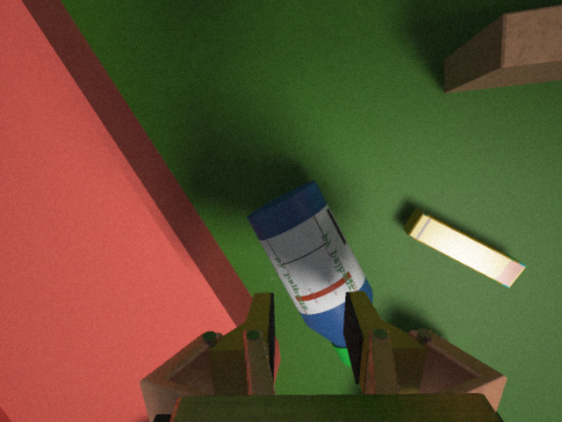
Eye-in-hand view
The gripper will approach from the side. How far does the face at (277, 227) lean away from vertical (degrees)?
81
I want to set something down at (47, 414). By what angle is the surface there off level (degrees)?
0
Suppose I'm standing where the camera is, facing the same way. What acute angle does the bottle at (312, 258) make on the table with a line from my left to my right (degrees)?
61
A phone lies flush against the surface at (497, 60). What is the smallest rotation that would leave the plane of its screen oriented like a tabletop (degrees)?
89
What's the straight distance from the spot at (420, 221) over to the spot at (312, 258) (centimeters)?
6.8
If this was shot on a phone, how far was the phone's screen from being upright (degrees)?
73
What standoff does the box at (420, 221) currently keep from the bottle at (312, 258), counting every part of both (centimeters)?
3.3
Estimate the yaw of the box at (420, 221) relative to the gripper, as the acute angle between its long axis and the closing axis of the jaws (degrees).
27
